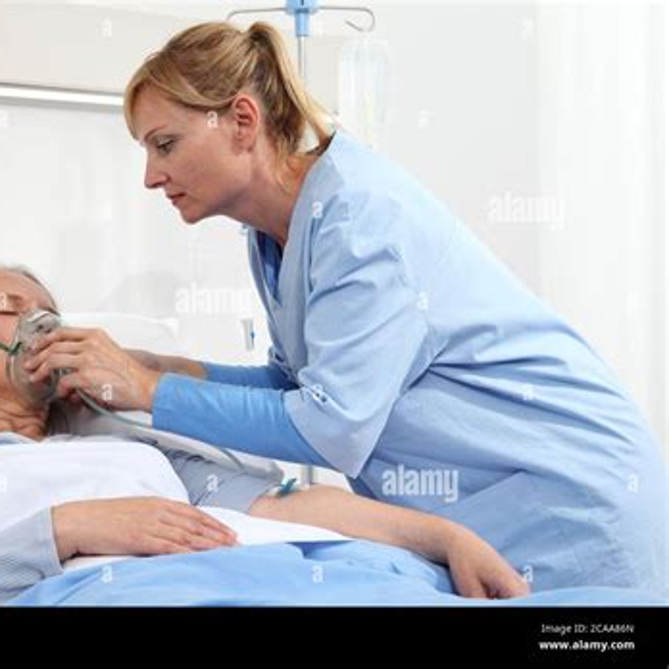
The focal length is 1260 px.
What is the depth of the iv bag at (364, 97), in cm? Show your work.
Endpoints: (365, 33), (363, 142)
Real size: about 26.3 cm
Size in pixels = sqrt((365 - 363)^2 + (142 - 33)^2) = 109 px
Depth = focal length * real size / size in pixels = 1260 * 26.3 / 109 = 304.0 cm
